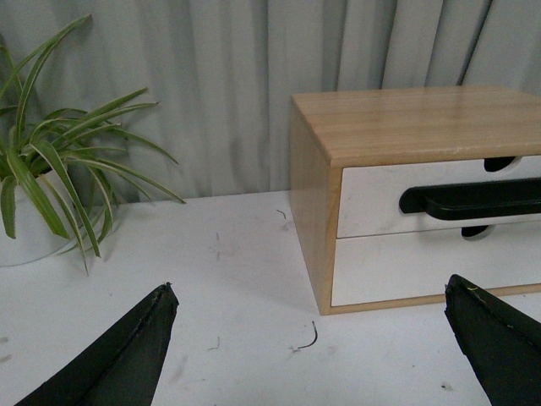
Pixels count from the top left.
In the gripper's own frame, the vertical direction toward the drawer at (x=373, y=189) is down.
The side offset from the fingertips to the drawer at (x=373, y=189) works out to 0.089 m to the right.
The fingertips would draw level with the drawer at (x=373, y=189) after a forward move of 0.208 m.
